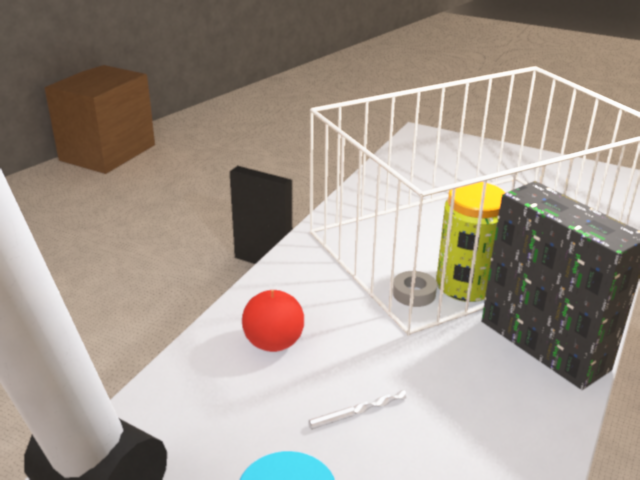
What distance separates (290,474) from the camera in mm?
586

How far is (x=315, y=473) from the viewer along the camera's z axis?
23.13 inches

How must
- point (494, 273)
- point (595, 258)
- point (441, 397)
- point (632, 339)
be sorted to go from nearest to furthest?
point (595, 258) → point (441, 397) → point (494, 273) → point (632, 339)

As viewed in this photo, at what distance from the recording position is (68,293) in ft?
7.722

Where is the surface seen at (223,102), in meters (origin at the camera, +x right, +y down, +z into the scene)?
(-0.488, -0.695, 3.734)

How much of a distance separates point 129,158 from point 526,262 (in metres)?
2.531

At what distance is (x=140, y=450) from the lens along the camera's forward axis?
630 millimetres

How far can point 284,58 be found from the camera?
4093mm

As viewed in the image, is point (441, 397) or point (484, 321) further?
point (484, 321)

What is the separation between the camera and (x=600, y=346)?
85.6 cm

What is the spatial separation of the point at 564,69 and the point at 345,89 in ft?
4.294

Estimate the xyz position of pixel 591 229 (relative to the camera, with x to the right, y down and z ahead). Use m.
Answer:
(0.301, -0.012, 0.818)

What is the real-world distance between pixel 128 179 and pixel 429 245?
2.110 m

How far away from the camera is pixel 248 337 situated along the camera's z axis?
911mm

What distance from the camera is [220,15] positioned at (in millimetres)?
3619

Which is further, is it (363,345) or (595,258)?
(363,345)

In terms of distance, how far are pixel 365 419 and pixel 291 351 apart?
14.5 centimetres
